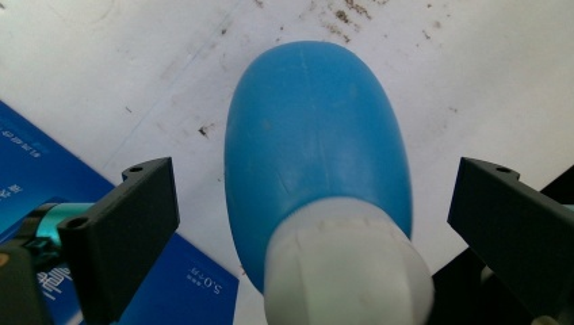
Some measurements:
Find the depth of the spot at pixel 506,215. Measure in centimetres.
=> 7.8 centimetres
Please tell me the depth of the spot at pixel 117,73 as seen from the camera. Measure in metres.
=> 0.216 metres
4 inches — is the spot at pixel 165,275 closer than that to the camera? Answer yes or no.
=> no
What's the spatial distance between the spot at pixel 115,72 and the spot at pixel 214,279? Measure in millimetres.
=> 184 millimetres
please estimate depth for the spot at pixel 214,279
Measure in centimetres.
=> 25.2 centimetres
